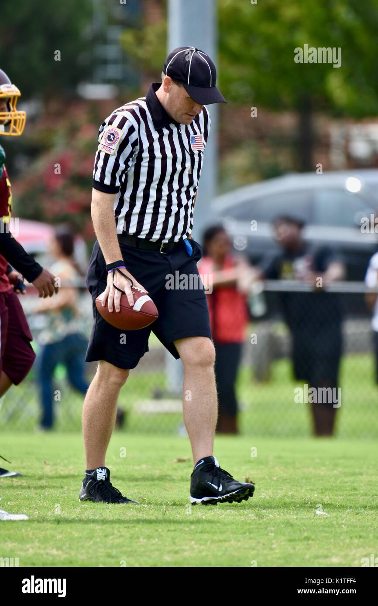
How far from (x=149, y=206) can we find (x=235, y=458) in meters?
2.57

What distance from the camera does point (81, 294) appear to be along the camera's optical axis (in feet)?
41.7

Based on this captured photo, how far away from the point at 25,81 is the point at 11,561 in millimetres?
26705

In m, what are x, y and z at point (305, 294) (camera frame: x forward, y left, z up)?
(10.93, -1.30, 0.09)

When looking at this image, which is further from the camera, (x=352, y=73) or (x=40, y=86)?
(x=40, y=86)

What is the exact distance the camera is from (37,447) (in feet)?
25.6

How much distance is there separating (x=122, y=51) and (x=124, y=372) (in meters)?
27.2

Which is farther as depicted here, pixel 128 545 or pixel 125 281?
pixel 125 281

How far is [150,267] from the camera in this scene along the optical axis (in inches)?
193

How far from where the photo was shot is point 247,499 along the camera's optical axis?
15.6 ft

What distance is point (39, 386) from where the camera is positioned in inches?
428

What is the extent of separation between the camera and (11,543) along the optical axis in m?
3.91

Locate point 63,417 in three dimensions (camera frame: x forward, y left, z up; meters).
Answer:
(12.27, 1.57, -1.42)

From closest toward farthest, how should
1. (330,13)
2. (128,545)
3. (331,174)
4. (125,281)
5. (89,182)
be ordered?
(128,545), (125,281), (331,174), (330,13), (89,182)

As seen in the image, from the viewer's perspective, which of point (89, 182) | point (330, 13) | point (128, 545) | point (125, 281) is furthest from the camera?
point (89, 182)

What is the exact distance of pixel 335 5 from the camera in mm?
19062

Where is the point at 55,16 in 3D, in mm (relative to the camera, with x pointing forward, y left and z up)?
(28562, 3883, 8330)

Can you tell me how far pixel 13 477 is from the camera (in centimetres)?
581

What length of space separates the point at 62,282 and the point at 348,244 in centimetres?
476

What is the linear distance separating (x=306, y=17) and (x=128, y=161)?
51.6 ft

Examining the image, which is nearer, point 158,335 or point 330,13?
point 158,335

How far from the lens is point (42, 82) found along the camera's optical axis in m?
29.2
